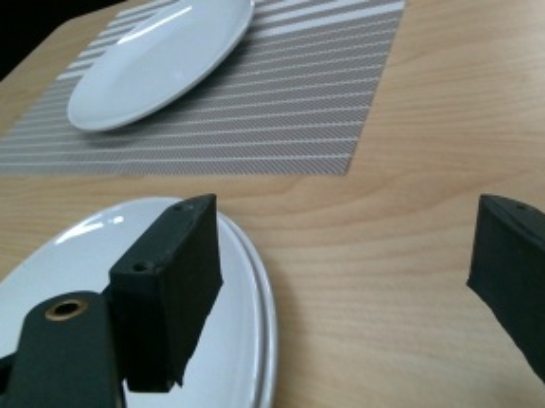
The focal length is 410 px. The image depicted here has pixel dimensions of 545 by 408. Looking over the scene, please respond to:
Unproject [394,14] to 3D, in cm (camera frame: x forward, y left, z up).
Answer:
(28.4, -8.7, 13.5)

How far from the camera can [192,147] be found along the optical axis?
299 mm

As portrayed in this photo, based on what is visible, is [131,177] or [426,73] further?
[131,177]

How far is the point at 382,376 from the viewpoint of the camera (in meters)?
0.148

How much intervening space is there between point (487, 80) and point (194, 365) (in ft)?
0.665

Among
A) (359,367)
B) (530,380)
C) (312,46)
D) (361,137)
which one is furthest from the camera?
(312,46)

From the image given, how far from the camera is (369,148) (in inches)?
8.63

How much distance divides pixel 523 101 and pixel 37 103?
0.533 meters

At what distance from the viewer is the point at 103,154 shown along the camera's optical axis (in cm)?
35.7

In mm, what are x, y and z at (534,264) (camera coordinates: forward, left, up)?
(74, -50, -12)

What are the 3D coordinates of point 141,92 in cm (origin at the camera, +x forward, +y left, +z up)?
(38.5, 11.8, 10.2)

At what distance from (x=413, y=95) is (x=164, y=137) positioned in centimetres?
19.1

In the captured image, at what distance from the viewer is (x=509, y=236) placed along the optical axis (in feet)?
0.266

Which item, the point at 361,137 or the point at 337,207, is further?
the point at 361,137

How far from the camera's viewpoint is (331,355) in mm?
163

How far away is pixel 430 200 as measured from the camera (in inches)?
7.18

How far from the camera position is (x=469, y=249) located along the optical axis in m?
0.160

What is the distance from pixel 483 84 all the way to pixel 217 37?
25.6cm

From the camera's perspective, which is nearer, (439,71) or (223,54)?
(439,71)

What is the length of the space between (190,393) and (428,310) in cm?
10.4

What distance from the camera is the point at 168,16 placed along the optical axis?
451 millimetres

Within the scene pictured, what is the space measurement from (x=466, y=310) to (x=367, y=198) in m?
0.072

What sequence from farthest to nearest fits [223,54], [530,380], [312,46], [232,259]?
[223,54], [312,46], [232,259], [530,380]
